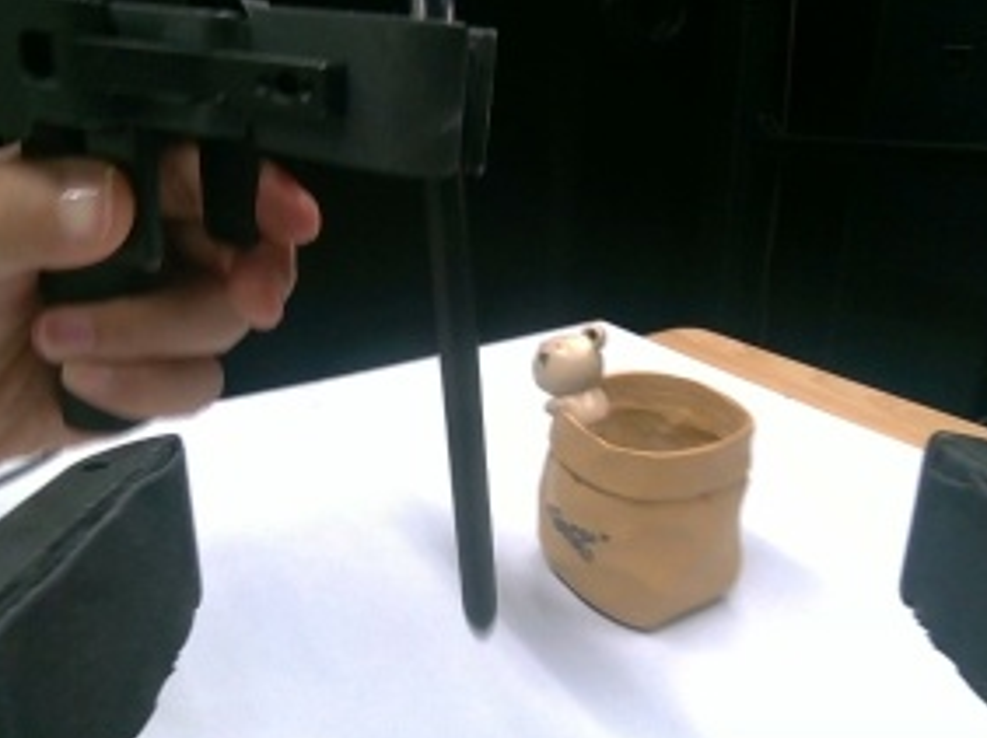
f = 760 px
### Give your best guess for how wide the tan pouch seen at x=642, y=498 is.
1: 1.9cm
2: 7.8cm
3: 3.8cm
2: 7.8cm

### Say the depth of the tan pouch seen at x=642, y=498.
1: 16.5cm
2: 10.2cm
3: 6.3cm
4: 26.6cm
4: 26.6cm

